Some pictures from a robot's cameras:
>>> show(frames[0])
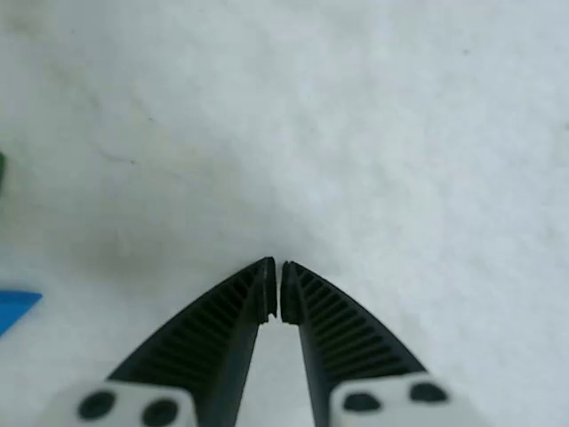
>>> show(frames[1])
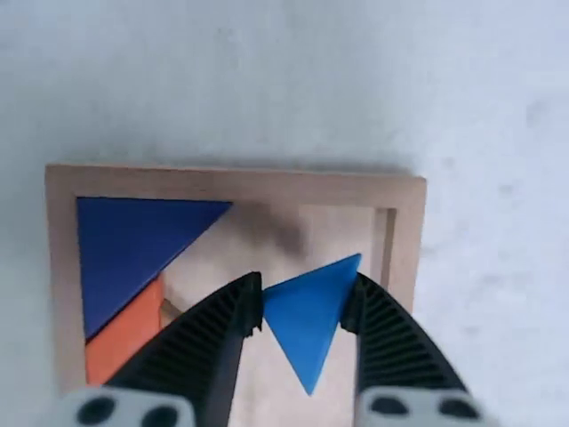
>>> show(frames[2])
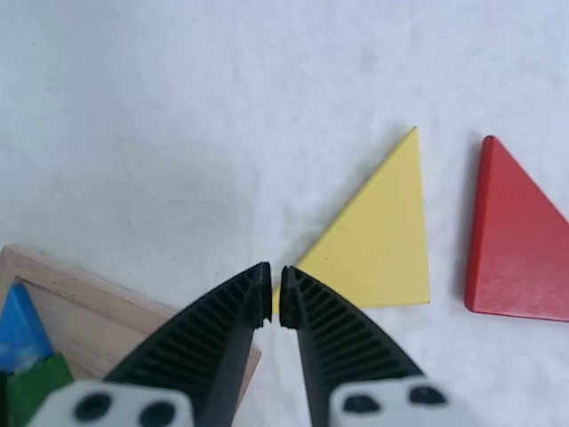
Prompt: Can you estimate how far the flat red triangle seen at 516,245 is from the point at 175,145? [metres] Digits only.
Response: 0.145

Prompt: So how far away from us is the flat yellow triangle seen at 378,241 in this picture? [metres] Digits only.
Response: 0.164

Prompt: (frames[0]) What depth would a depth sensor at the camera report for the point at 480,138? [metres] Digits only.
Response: 0.108

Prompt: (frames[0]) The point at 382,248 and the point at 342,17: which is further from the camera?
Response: point at 382,248

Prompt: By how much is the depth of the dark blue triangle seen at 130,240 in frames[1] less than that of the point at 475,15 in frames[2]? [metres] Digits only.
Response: 0.021

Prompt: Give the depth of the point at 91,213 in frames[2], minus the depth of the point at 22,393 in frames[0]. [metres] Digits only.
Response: 0.038

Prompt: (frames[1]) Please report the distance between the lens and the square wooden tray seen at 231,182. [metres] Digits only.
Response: 0.140

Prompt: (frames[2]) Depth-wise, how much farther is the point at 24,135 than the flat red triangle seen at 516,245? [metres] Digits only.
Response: 0.033

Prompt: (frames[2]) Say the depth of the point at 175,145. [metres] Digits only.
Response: 0.178

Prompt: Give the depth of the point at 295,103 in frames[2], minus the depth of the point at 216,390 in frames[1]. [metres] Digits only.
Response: 0.084

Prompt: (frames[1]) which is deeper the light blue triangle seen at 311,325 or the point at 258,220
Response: point at 258,220

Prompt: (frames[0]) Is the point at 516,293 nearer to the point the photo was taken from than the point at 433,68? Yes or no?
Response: no

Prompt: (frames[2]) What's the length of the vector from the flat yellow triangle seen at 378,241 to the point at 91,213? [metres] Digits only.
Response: 0.129

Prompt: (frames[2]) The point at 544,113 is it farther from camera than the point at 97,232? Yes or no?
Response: no

